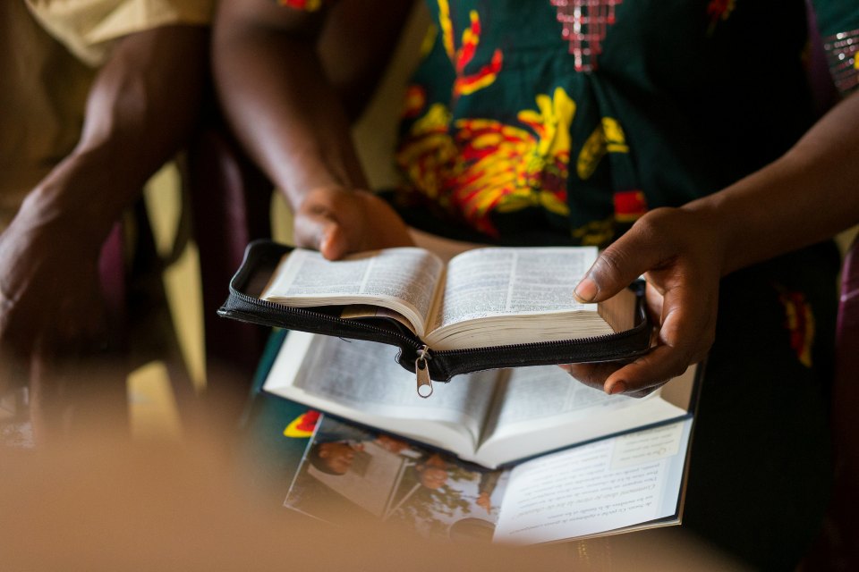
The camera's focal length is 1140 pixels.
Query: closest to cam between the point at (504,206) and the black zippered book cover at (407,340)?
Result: The black zippered book cover at (407,340) is closer to the camera.
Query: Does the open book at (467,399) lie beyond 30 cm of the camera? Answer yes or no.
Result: yes
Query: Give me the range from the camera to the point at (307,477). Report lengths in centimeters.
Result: Maybe 68.7 cm.
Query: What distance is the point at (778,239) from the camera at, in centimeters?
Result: It's about 71.3 cm away.
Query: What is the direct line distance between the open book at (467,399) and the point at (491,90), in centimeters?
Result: The distance is about 23.8 cm.
